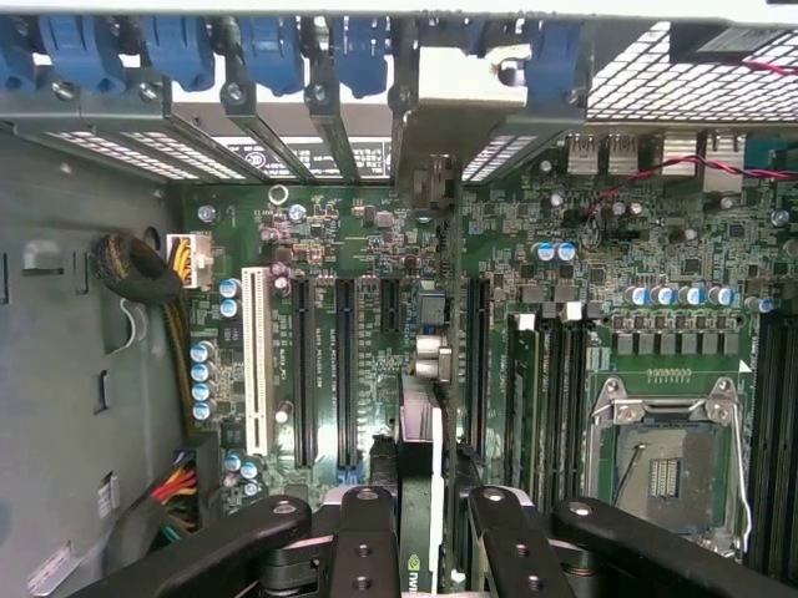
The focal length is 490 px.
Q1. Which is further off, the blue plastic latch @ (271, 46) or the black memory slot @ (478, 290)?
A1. The black memory slot.

